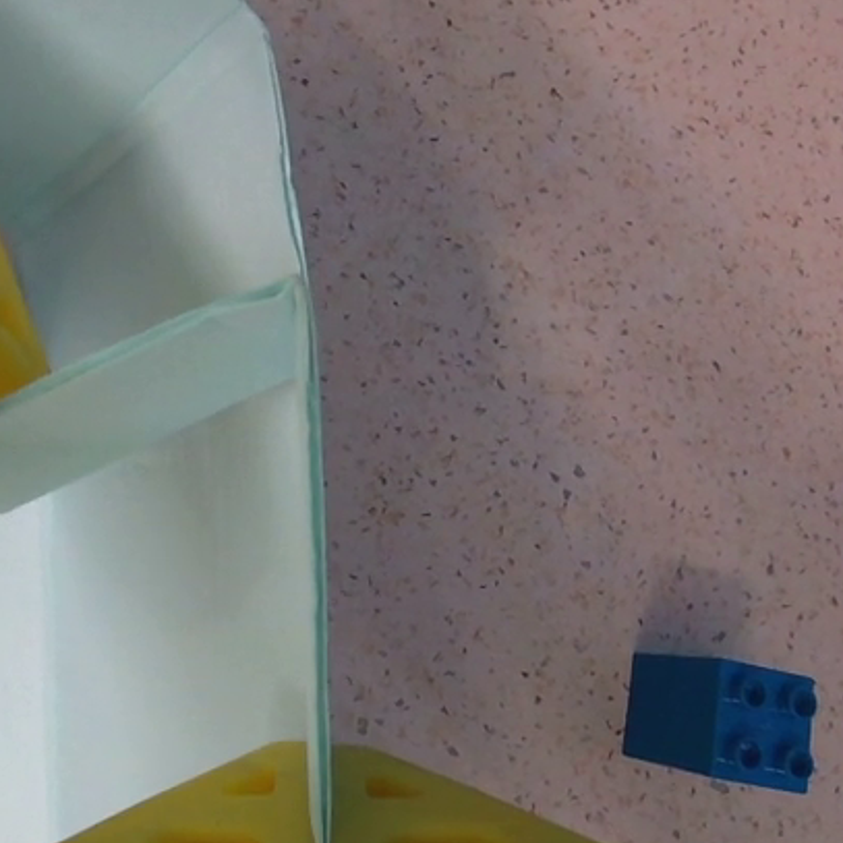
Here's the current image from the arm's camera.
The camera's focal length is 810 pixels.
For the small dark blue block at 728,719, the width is 3 cm.
